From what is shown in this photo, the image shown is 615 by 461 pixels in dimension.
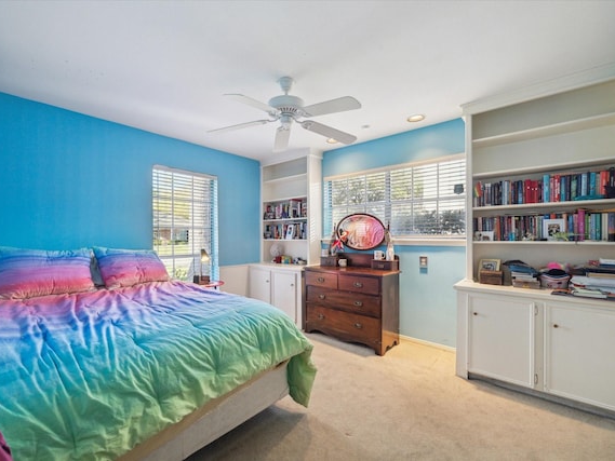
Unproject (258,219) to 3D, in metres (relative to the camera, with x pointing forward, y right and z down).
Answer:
(4.72, -0.79, -0.17)

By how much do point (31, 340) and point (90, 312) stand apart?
0.49 metres

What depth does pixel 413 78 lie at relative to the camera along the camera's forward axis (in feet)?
7.56

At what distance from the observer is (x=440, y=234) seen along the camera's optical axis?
3.33 meters

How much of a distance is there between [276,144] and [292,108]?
1.71 ft

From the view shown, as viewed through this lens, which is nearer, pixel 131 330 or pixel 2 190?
pixel 131 330

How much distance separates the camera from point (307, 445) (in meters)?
1.74

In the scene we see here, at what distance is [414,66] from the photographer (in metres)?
2.14

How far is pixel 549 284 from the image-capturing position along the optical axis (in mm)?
2418

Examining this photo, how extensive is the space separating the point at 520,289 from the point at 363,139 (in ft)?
7.74

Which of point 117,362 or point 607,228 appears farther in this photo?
point 607,228

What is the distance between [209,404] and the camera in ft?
5.03

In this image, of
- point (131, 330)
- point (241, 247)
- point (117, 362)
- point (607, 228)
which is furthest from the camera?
point (241, 247)

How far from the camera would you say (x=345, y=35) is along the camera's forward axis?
1789 millimetres

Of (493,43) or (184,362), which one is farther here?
(493,43)

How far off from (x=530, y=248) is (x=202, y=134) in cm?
360

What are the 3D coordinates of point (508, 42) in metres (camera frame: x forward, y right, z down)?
(1.89, 1.25, -1.17)

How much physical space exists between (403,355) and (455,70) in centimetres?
260

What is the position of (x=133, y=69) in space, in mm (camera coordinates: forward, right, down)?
(2107, -1271, -1173)

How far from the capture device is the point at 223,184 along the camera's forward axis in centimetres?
420

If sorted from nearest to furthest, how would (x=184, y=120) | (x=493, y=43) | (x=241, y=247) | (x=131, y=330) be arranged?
(x=131, y=330), (x=493, y=43), (x=184, y=120), (x=241, y=247)

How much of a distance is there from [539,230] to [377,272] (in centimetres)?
145

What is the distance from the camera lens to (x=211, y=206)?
4.12m
